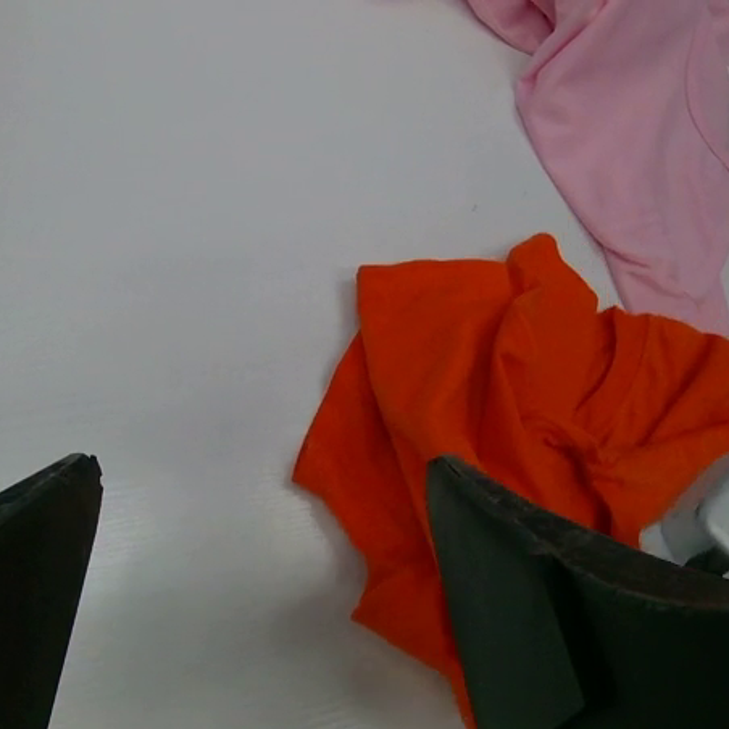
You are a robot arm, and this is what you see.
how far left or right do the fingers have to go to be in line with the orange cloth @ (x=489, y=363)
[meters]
Right 0.126 m

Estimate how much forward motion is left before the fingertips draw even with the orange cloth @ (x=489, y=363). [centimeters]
Approx. 16.9 cm

